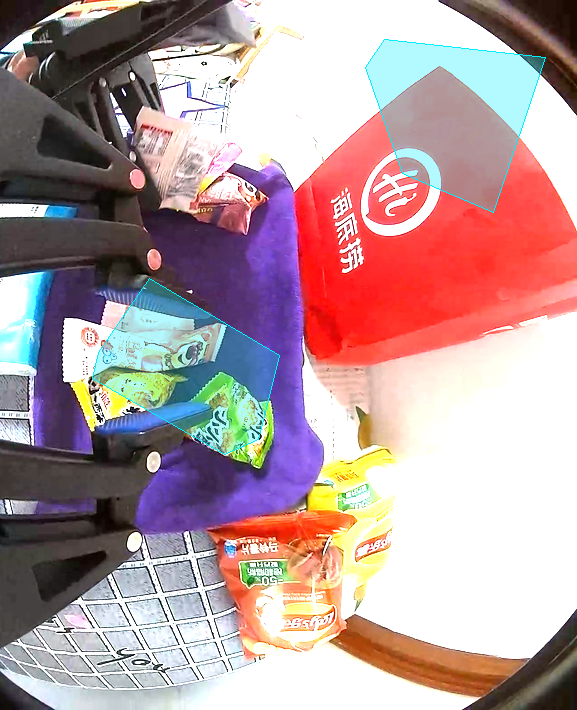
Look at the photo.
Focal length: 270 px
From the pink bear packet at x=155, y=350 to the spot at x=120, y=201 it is 123 mm.
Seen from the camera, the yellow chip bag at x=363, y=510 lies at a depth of 225 mm.
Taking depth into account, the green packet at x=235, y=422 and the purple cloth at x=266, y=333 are 96 mm apart.
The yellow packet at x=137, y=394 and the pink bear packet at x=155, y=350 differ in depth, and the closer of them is the yellow packet.
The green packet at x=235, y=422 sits 186 mm from the camera.
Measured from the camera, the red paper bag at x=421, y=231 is 157 mm away.
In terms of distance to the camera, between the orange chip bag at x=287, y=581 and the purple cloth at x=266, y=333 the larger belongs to the purple cloth.
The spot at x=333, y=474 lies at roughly 239 mm from the camera.
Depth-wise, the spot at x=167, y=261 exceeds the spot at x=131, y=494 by 153 mm.
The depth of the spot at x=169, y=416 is 92 mm.
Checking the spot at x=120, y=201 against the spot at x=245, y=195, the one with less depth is the spot at x=120, y=201.
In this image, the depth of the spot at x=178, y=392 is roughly 208 mm.
